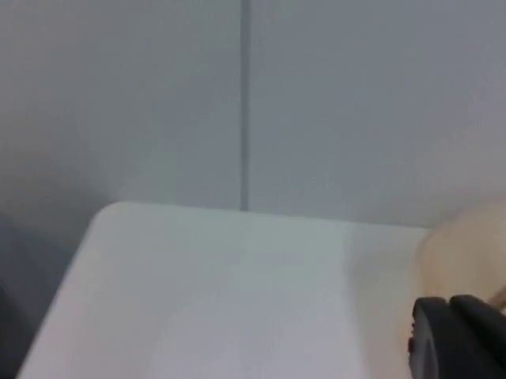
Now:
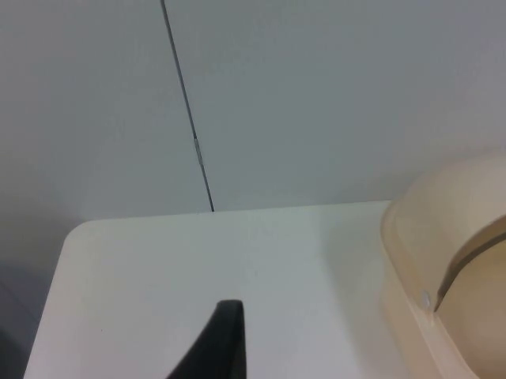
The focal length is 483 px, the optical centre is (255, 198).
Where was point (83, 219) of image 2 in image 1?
[116, 197]
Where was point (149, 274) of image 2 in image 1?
[173, 262]
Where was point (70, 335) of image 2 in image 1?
[89, 310]
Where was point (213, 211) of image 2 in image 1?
[245, 210]
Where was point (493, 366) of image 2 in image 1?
out of view
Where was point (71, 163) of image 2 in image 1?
[116, 142]
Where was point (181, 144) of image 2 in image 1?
[227, 139]
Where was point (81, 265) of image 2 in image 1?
[108, 243]
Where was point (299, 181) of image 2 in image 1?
[336, 194]
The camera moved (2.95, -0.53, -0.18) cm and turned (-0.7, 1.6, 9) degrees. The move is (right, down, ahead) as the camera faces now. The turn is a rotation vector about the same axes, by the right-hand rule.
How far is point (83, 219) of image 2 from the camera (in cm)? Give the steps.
Match in image 1: (116, 197)
Lens distortion: small
With the camera's turn undone = (116, 197) rotated by (0.7, -1.6, -9) degrees = (102, 214)
Parallax in x = 102 - 83 = 19 px
Pixels from centre = 102 - 255 = -153 px
Depth = (focal length * move right - pixels from centre * move ahead) / parallax = (483 * 2.95 - (-153) * (-0.18)) / 19 = (1424.85 - 27.54) / 19 = 1397.31 / 19 = 73.5 cm
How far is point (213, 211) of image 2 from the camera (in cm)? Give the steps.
Match in image 1: (245, 210)
Lens distortion: small
With the camera's turn undone = (245, 210) rotated by (0.7, -1.6, -9) degrees = (233, 207)
Parallax in x = 233 - 213 = 20 px
Pixels from centre = 233 - 255 = -22 px
Depth = (focal length * move right - pixels from centre * move ahead) / parallax = (483 * 2.95 - (-22) * (-0.18)) / 20 = (1424.85 - 3.96) / 20 = 1420.89 / 20 = 71.0 cm
